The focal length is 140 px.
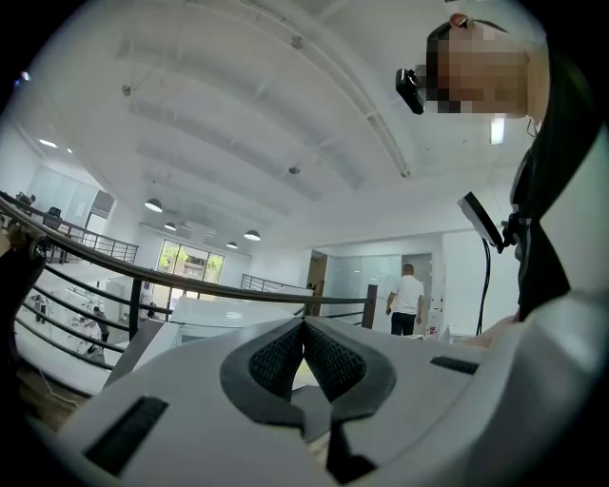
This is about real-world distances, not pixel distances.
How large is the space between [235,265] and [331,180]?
5.92 metres

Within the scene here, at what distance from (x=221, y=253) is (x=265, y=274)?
250.3 centimetres

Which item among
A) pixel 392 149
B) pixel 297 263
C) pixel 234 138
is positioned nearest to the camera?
pixel 392 149

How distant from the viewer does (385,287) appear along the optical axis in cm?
416.2

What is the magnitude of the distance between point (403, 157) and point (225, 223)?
704.5cm

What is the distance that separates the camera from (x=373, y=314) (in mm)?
2462

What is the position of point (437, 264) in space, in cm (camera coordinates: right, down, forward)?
(372.1, 57.4, 316.8)

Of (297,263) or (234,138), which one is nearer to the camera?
(234,138)

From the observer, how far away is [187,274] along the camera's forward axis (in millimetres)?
5591

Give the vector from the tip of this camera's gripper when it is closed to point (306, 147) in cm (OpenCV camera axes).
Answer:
(4.8, -202.7, 250.9)

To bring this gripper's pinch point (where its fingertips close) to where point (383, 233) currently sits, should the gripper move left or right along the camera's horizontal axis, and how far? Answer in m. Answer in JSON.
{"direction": "right", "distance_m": 1.642}

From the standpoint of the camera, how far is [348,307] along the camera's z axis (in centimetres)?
482.9

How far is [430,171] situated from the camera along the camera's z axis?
86.63 inches

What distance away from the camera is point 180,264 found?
5.44 m

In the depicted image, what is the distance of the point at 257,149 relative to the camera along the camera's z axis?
296.3 centimetres

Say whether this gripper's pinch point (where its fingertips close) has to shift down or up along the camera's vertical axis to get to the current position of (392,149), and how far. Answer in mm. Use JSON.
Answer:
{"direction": "up", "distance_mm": 1745}

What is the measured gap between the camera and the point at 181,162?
3105 mm

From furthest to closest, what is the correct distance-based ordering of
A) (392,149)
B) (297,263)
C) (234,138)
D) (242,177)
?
(297,263), (242,177), (234,138), (392,149)

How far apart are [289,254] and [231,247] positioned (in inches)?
128.01

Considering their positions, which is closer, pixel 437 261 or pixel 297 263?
pixel 437 261

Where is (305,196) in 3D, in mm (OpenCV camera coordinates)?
(54, -1463, 4250)

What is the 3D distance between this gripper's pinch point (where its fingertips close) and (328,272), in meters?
5.72

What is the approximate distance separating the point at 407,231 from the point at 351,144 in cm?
202.9

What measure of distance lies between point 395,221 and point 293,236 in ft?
10.57

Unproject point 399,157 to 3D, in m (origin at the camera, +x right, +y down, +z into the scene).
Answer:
(1.744, -1.602, 2.129)

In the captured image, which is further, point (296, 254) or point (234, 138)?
point (296, 254)

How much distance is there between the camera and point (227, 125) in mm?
2293
